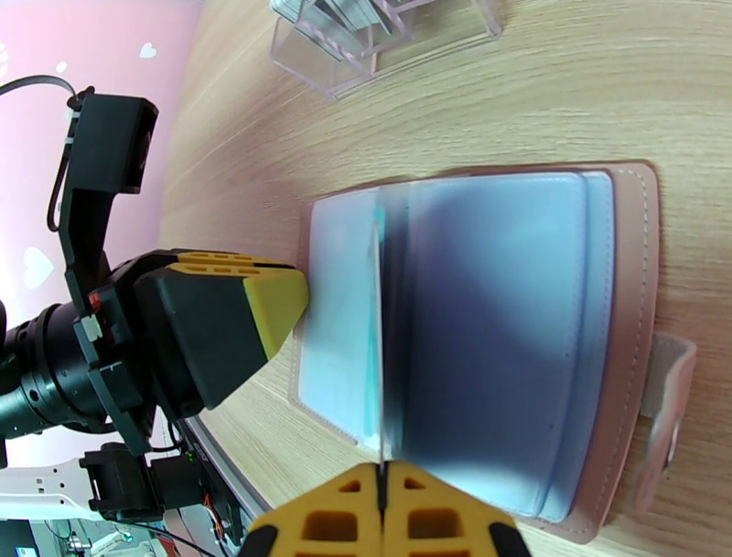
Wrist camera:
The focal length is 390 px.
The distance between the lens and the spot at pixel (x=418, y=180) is 0.134 m.
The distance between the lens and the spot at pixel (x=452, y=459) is 0.118 m.
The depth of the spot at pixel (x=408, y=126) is 0.138 m.
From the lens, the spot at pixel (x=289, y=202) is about 0.205 m away.
